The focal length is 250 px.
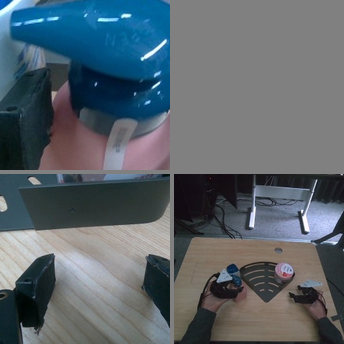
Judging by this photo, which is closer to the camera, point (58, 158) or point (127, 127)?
point (127, 127)

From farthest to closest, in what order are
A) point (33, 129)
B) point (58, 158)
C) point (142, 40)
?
point (58, 158) > point (33, 129) > point (142, 40)

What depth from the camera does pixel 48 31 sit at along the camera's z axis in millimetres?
62

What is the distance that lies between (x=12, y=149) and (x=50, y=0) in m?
0.250

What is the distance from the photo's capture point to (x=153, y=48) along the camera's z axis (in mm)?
54

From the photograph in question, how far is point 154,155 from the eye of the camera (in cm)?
10.2

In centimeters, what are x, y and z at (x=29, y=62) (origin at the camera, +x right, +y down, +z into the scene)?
(-1.9, -0.8, 8.4)

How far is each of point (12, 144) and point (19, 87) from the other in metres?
0.019

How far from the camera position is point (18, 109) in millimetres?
67

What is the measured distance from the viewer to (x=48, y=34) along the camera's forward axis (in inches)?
2.41

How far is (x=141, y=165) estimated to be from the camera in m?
0.101

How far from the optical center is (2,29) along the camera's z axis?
0.245ft

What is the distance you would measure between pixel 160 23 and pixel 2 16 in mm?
45

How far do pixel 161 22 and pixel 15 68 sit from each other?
4.5cm

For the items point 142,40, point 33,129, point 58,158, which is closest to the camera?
point 142,40

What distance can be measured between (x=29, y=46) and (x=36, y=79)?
0.014m

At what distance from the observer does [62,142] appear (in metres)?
0.093

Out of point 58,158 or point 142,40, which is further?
point 58,158

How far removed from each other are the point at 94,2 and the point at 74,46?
18 millimetres

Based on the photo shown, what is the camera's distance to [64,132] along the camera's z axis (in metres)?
0.092

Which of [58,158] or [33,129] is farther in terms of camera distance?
[58,158]

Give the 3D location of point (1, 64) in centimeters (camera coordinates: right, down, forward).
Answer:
(-2.7, -0.7, 8.2)

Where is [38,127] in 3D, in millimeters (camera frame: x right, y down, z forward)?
(-15, 14, 80)
